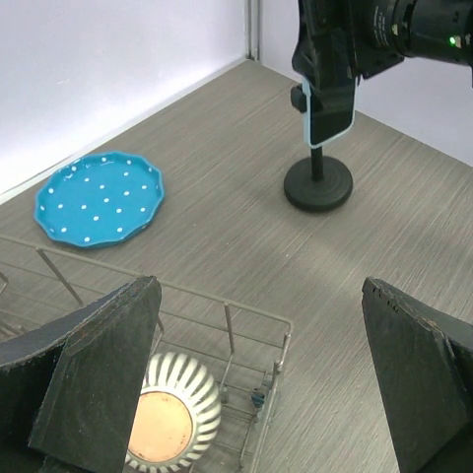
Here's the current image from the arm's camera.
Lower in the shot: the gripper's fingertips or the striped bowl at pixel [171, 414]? In the shot, the striped bowl at pixel [171, 414] appears lower than the gripper's fingertips.
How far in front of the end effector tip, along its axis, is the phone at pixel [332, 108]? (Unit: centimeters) Measured along the approach axis, the fingertips are short of the phone at pixel [332, 108] by 33.7 cm.
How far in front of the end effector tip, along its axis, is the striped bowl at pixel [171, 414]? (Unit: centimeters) Measured along the approach axis, the fingertips are short of the striped bowl at pixel [171, 414] by 1.0 cm.
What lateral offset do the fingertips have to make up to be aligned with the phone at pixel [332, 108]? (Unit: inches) For the fingers to line up with the phone at pixel [332, 108], the hand should shift 3.3 in right.
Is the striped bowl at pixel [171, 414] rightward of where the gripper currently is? Nope.
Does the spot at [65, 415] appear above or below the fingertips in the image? In the image, the spot at [65, 415] is below the fingertips.
